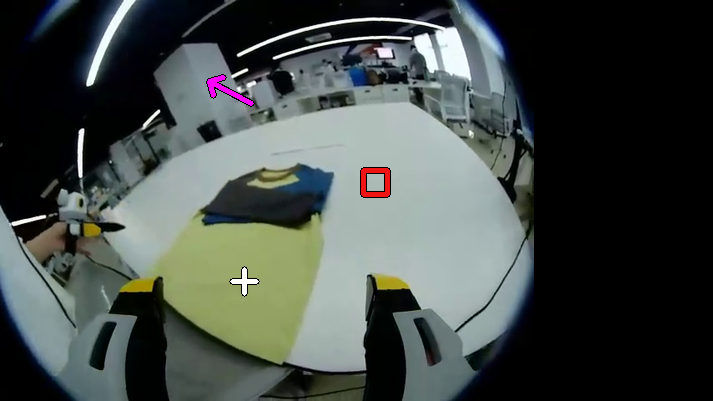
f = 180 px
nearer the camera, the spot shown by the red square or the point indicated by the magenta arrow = spot shown by the red square
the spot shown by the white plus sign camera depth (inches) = 10.1
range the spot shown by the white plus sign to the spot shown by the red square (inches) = 12.4
